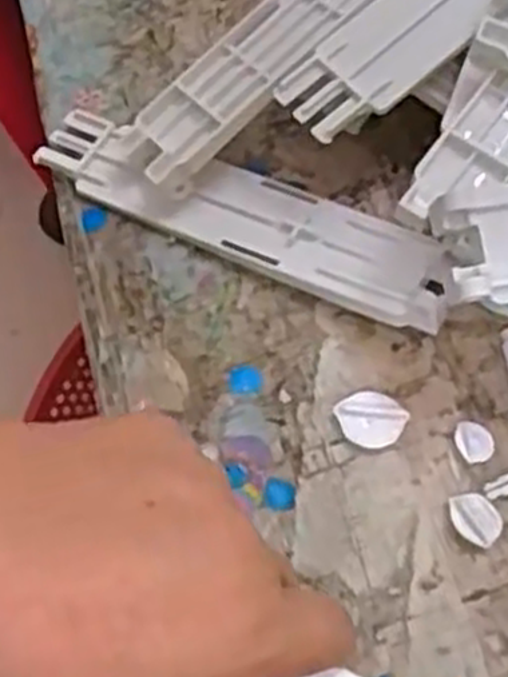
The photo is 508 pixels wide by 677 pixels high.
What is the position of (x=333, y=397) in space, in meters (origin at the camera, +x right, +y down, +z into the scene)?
(0.029, 0.021, 0.372)

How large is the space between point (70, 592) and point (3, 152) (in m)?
1.20

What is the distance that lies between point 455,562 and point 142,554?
0.449ft

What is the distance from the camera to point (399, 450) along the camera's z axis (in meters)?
0.36

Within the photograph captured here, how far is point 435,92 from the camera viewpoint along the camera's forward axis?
38.3cm

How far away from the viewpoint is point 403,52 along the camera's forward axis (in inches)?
14.94

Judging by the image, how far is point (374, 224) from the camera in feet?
1.28

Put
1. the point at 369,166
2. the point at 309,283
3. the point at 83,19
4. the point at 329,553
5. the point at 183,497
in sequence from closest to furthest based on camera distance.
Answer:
the point at 183,497 → the point at 329,553 → the point at 309,283 → the point at 369,166 → the point at 83,19

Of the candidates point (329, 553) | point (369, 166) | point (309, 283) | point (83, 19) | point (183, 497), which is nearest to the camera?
point (183, 497)

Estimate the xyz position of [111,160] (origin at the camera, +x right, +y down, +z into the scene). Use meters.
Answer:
(-0.061, -0.076, 0.423)

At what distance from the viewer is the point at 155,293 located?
15.48 inches

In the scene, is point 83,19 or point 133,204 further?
point 83,19

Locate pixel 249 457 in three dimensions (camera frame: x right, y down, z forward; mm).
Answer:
(-2, 41, 361)

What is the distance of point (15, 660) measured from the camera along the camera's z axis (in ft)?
0.74

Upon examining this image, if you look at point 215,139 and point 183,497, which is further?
point 215,139

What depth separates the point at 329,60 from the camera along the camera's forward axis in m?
0.38

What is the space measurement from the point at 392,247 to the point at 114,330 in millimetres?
111

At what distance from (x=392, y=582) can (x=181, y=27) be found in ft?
0.91

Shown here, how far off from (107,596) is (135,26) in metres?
0.32

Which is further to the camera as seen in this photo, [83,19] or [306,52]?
[83,19]

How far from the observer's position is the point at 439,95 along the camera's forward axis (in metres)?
0.38

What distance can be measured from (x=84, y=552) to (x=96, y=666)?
0.02m

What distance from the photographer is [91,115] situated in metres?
0.43
